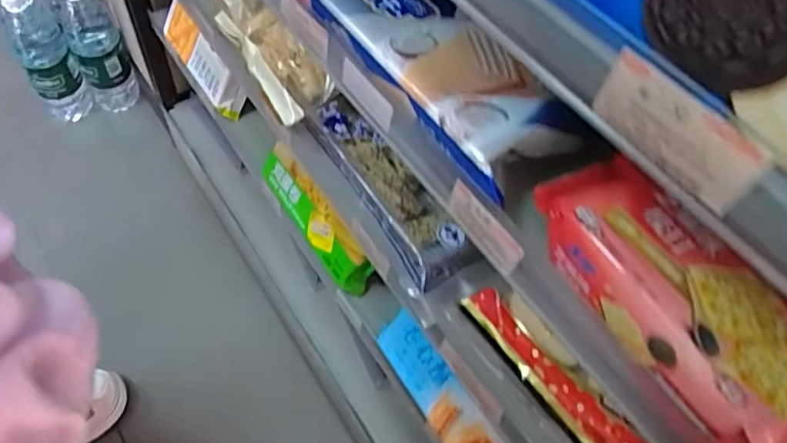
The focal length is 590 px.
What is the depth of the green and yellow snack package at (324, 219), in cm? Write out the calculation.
Edges: (269, 154), (366, 291)
Actual span ≈ 20.6 cm
Apparent span = sqrt((366 - 269)^2 + (291 - 154)^2) = 168 px
Distance from the camera = focal length * actual span / apparent span = 590 * 20.6 / 168 = 72.3 cm
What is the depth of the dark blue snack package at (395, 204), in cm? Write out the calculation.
Edges: (331, 96), (451, 276)
Actual span ≈ 20.1 cm
Apparent span = sqrt((451 - 331)^2 + (276 - 96)^2) = 216 px
Distance from the camera = focal length * actual span / apparent span = 590 * 20.1 / 216 = 54.9 cm
